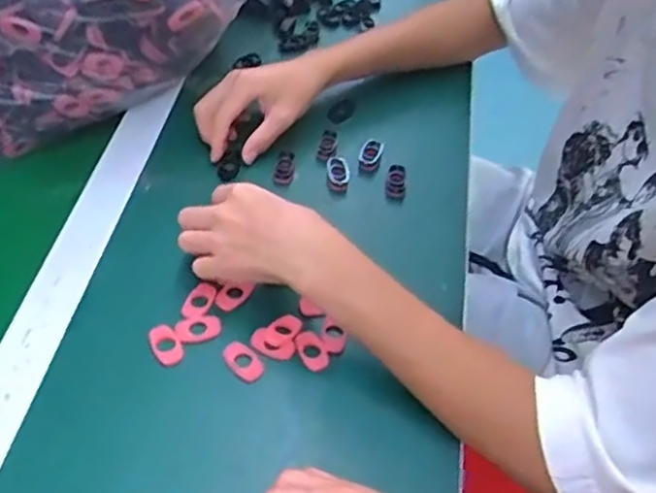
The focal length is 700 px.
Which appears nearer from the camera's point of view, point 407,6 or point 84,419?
point 84,419

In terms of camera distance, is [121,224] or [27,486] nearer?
[27,486]

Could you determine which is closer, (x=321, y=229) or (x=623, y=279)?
(x=321, y=229)

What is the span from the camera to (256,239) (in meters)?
0.491

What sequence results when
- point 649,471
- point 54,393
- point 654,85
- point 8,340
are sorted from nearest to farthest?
1. point 649,471
2. point 54,393
3. point 8,340
4. point 654,85

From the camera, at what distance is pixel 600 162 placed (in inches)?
25.97

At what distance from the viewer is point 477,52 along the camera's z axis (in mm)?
783

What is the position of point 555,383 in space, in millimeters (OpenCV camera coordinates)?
(155, 94, 475)

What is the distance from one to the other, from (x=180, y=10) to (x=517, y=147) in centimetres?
52.3

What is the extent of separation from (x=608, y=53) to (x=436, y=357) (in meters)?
0.358

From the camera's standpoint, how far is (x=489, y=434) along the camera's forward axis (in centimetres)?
46.3

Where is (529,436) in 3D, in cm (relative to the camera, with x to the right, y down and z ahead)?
(13.0, 12.3, 45.1)

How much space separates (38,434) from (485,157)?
0.678 metres

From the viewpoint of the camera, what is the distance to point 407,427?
48.2 centimetres

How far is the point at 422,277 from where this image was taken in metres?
0.582

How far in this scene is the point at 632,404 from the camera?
42.8 centimetres

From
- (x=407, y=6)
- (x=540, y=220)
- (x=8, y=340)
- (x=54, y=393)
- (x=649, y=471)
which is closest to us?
(x=649, y=471)

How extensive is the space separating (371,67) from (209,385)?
0.390 meters

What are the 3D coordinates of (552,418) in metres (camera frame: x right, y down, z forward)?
(0.144, 0.110, 0.445)

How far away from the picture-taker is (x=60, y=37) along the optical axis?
1.850 ft

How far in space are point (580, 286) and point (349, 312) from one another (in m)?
0.300

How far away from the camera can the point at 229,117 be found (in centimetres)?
62.4

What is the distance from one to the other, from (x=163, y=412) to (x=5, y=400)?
108 mm
